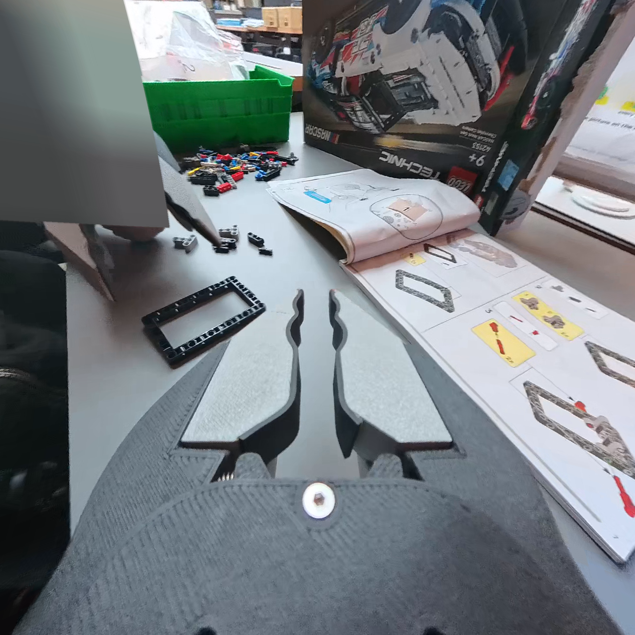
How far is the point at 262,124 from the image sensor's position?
530mm

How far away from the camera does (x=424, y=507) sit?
49 millimetres

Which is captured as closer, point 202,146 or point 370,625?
point 370,625

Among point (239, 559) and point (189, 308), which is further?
point (189, 308)

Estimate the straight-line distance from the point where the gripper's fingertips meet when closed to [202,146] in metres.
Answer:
0.52

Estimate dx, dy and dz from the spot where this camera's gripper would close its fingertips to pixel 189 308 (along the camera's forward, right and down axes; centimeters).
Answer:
(8.8, -11.5, 0.6)

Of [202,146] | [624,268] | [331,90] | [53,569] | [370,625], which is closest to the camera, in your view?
[370,625]

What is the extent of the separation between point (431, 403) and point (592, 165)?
425 millimetres

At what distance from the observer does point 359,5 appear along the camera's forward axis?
0.37 m

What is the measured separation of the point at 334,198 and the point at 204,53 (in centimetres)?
44.4

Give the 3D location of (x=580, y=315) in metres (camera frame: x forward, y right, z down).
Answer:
(0.246, 0.242, -0.002)

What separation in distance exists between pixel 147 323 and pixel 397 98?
45.3 cm

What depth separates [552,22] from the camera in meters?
0.26

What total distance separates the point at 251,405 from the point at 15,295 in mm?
292

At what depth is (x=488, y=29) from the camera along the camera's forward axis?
0.29 m

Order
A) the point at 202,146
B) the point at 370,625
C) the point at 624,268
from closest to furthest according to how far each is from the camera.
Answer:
1. the point at 370,625
2. the point at 624,268
3. the point at 202,146

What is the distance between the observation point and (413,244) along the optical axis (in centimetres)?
31.5

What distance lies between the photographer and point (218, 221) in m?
0.35

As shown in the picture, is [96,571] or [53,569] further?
[53,569]

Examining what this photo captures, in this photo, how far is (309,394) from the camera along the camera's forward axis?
190 mm

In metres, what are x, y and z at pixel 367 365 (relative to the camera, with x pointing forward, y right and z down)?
(0.086, 0.016, 0.015)

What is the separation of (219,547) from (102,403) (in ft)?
0.62

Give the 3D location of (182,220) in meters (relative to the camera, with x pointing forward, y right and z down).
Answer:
(0.252, -0.128, -0.091)

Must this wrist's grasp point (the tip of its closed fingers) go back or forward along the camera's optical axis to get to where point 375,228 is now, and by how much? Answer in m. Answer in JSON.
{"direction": "forward", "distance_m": 0.123}

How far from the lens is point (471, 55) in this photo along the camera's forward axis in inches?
12.20

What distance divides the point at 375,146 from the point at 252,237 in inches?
11.98

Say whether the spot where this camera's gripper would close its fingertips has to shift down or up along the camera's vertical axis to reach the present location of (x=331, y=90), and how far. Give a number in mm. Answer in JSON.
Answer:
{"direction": "up", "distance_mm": 382}
